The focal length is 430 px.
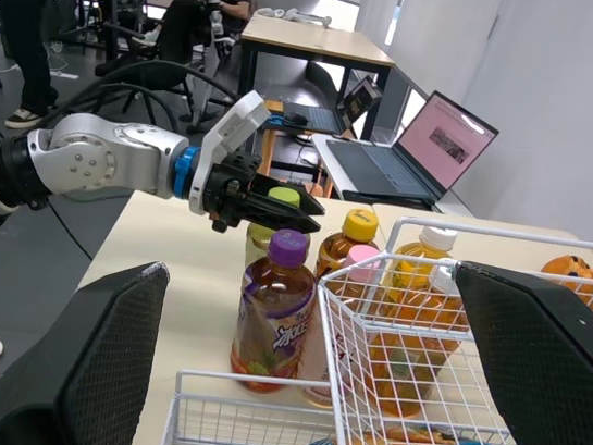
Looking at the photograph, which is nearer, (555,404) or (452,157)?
(555,404)

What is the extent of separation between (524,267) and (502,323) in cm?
63.4

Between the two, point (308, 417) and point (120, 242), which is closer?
point (308, 417)

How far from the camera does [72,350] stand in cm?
6.0

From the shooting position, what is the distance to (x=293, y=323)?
33.6 cm

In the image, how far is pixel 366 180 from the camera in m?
1.12

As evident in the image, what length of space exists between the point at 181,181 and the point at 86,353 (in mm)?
314

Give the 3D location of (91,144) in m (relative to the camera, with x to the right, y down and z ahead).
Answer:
(-0.165, -0.063, 0.337)

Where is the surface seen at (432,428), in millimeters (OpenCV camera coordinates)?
(100, 152, 311)

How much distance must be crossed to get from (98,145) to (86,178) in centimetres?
3.1

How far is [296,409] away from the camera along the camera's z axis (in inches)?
12.26

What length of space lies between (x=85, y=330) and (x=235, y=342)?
0.32m

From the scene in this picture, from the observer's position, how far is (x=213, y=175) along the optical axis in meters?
0.35

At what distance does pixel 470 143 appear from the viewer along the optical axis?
1.09m

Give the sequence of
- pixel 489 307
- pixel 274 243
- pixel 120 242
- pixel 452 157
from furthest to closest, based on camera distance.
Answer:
1. pixel 452 157
2. pixel 120 242
3. pixel 274 243
4. pixel 489 307

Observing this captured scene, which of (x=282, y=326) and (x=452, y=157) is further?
(x=452, y=157)

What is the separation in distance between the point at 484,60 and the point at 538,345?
4.834 feet

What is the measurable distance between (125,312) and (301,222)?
292 mm

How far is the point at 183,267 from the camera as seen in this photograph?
0.51m

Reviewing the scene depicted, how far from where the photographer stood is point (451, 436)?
274 millimetres

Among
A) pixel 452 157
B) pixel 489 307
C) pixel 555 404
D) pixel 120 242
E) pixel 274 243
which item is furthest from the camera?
pixel 452 157

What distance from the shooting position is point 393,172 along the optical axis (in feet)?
3.89

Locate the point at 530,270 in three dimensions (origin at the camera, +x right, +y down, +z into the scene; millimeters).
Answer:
(347, 71, 637)
